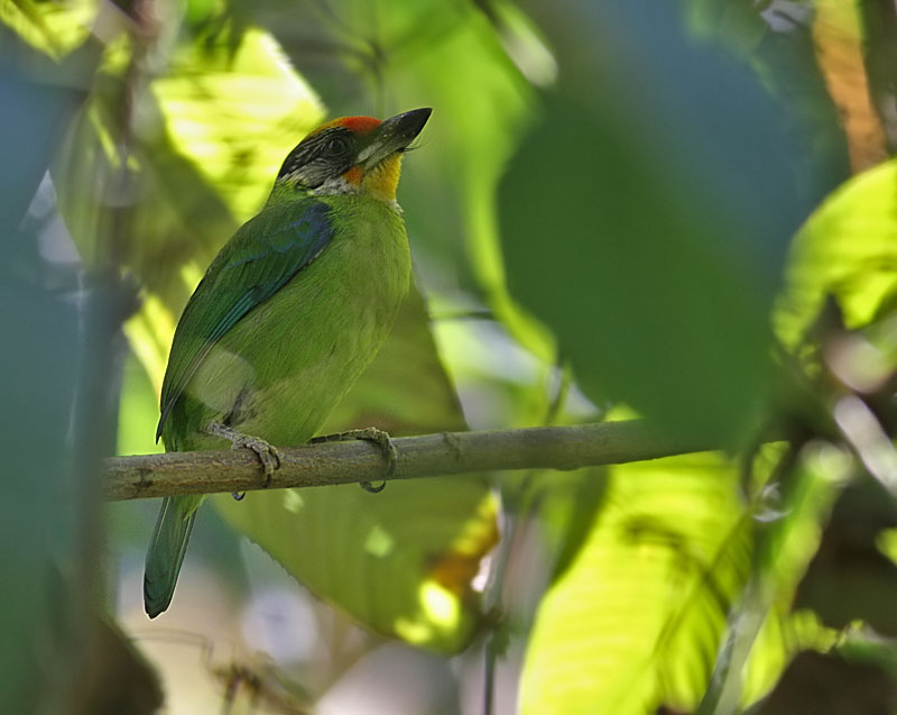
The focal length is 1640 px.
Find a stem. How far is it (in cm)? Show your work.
Position in the image: (408, 460)
Opposite edges: (108, 478), (713, 447)
Span in the image = √((713 − 108)² + (478 − 447)²) = 606 px
Real span ≈ 20.1 cm
Depth = focal length × real span ÷ span in the image = 1640 × 20.1 ÷ 606 = 54.4 cm
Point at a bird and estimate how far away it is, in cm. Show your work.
Position in the image: (287, 314)
Opposite edges: (144, 602), (404, 112)
Span in the image = √((404 − 144)² + (602 − 112)²) = 555 px
Real span ≈ 22.5 cm
Depth = focal length × real span ÷ span in the image = 1640 × 22.5 ÷ 555 = 66.5 cm
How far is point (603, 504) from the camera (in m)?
0.556
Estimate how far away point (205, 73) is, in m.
0.480
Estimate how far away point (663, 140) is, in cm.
28.4
